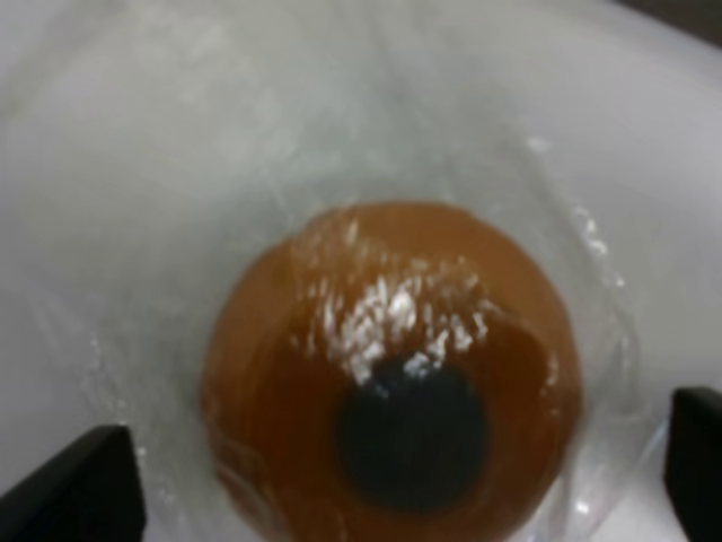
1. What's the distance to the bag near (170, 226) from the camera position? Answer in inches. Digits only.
5.5
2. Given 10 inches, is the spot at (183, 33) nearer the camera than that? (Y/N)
Y
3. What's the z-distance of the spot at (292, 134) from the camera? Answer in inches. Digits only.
5.7
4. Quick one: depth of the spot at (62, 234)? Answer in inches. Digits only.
5.4
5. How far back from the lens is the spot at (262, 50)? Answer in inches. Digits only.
5.7
